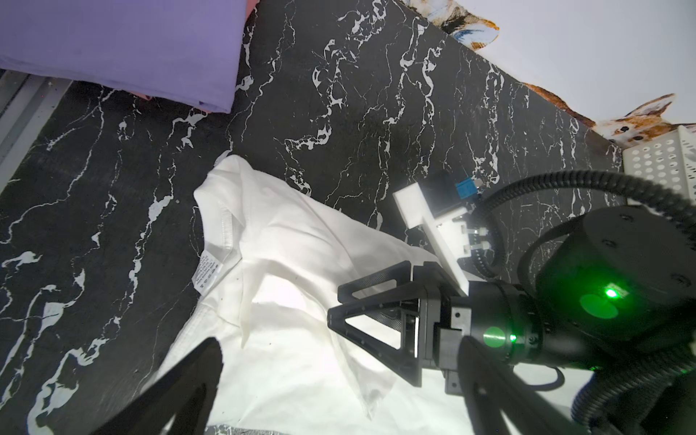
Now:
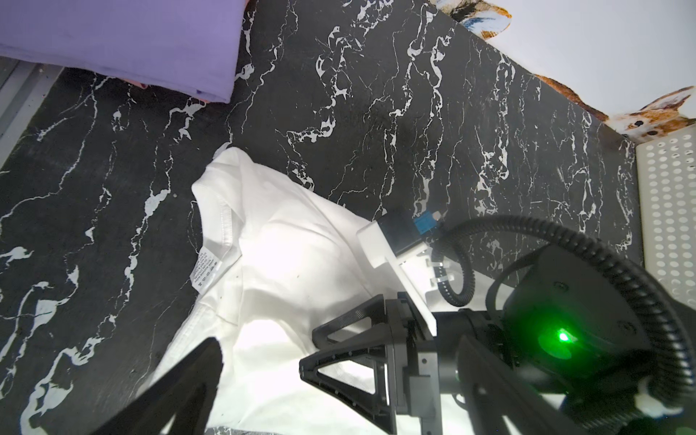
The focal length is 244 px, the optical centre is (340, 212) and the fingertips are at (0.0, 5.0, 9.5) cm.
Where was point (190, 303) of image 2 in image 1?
[192, 305]
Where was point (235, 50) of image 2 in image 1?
[236, 62]
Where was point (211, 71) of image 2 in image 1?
[212, 82]
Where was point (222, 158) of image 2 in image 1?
[223, 165]
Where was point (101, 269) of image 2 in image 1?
[106, 272]
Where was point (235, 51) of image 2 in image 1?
[236, 63]
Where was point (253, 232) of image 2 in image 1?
[253, 235]
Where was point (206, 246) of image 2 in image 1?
[207, 249]
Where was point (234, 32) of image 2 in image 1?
[235, 44]
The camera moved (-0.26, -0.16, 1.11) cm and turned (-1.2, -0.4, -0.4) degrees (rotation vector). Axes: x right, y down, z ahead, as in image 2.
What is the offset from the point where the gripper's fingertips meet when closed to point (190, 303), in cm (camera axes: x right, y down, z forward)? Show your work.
Match in image 1: (192, 305)
Lens distortion: small
With the camera's turn undone = (192, 305) rotated by (1.2, 0.4, 0.4) degrees = (195, 298)
Parallax in x = 195 - 190 = 5 px, too small to triangulate
Depth by eye ≈ 22.8 cm
Right of the camera ≈ -14.0 cm
Down from the camera ≈ 8.0 cm
From the fingertips = (right, down, depth) - fingertips = (-14.0, 8.0, 22.8) - (0.0, 5.0, 9.5) = (-14.0, 3.0, 13.3) cm
If I closed now, would that point be between the fingertips? no
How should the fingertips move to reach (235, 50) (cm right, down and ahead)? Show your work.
Match in image 1: (236, 62)
Lens distortion: small
With the camera's turn undone = (236, 62) rotated by (1.2, 0.4, 0.4) degrees = (238, 55)
Parallax in y = 55 - 50 = 5 px, too small to triangulate
Depth by eye ≈ 22.8 cm
Right of the camera ≈ -9.8 cm
Down from the camera ≈ -14.2 cm
From the fingertips = (right, down, depth) - fingertips = (-9.8, -14.2, 22.8) - (0.0, 5.0, 9.5) = (-9.8, -19.2, 13.3) cm
If I closed now, would that point be between the fingertips? no
